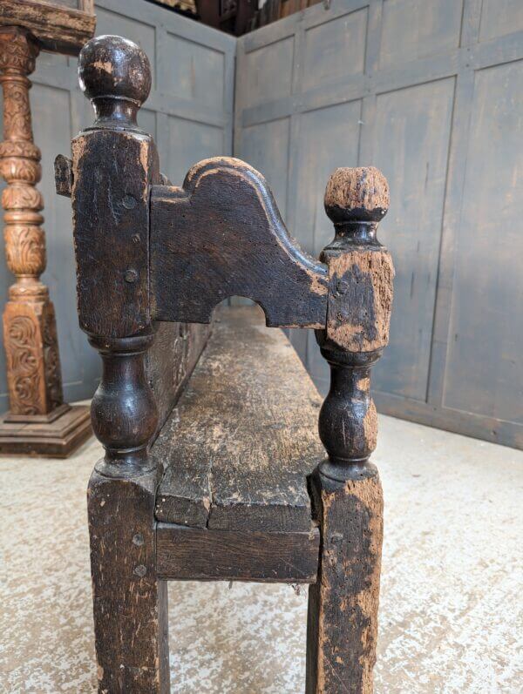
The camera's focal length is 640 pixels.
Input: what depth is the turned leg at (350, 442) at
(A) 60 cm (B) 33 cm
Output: A
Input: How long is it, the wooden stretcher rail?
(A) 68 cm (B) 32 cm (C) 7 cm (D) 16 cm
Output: D
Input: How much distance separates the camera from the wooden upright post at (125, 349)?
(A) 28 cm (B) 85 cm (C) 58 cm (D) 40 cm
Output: C
